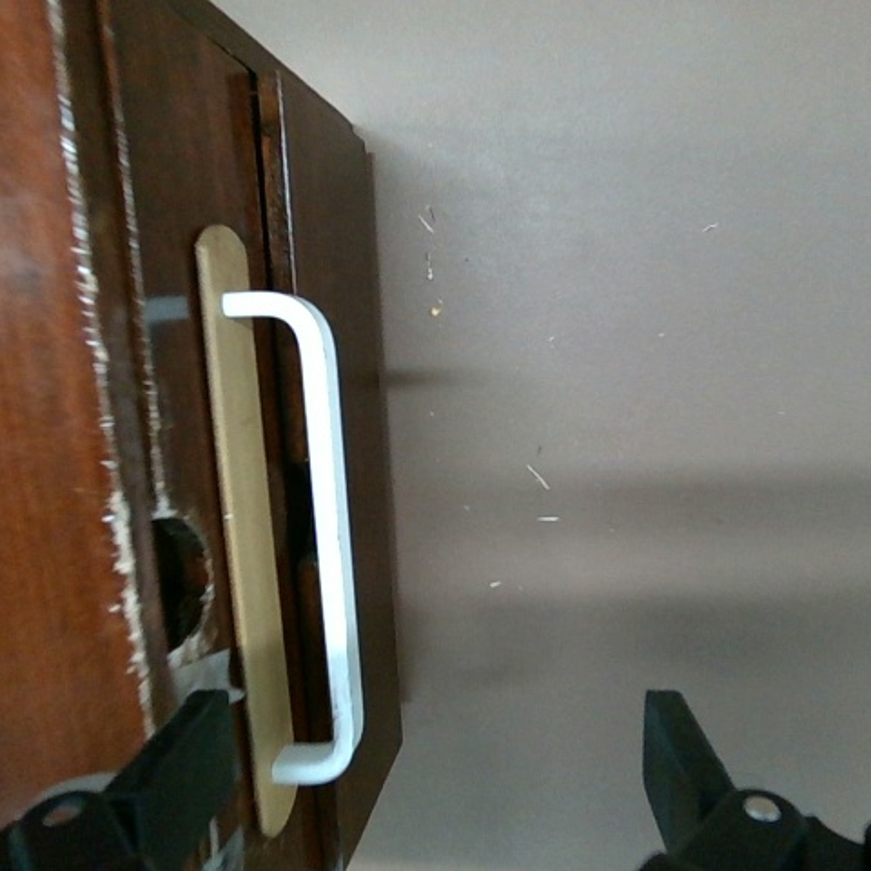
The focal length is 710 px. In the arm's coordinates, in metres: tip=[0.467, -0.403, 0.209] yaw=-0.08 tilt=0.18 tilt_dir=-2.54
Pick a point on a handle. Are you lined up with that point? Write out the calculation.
Handle: pixel (331, 527)
Spot straight below the gripper: (519, 479)
Gap right in the image ~ -0.044 m
Gap up in the image ~ 0.026 m (measured in the arm's xy plane; from this camera angle, the point appears below the landing spot)
Image right, in the arm's axes = (cos(yaw), sin(yaw)) = (cos(-0.08), sin(-0.08)) = (0.997, -0.080)
Image up, in the arm's axes = (-sin(yaw), cos(yaw)) = (0.080, 0.997)
Move = gap right * image right + gap up * image up = -0.044 * (0.997, -0.080) + 0.026 * (0.080, 0.997) = (-0.042, 0.029) m
Target = tip + move = (0.467, -0.403) + (-0.042, 0.029) = (0.425, -0.374) m
Distance to move = sqrt((-0.042)**2 + 0.029**2) = 0.051 m
Lined up (within 0.02 m)? 0.051 >= 0.02, so no
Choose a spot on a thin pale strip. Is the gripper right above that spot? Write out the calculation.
Thin pale strip: pixel (244, 543)
Spot straight below the gripper: (519, 479)
Gap right in the image ~ -0.070 m
Gap up in the image ~ 0.021 m (measured in the arm's xy plane; from this camera angle, the point appears below the landing spot)
Image right, in the arm's axes = (cos(yaw), sin(yaw)) = (cos(-0.08), sin(-0.08)) = (0.997, -0.080)
Image up, in the arm's axes = (-sin(yaw), cos(yaw)) = (0.080, 0.997)
Move = gap right * image right + gap up * image up = -0.070 * (0.997, -0.080) + 0.021 * (0.080, 0.997) = (-0.068, 0.027) m
Target = tip + move = (0.467, -0.403) + (-0.068, 0.027) = (0.399, -0.376) m
Distance to move = sqrt((-0.068)**2 + 0.027**2) = 0.073 m
Lined up (within 0.02 m)? 0.073 >= 0.02, so no
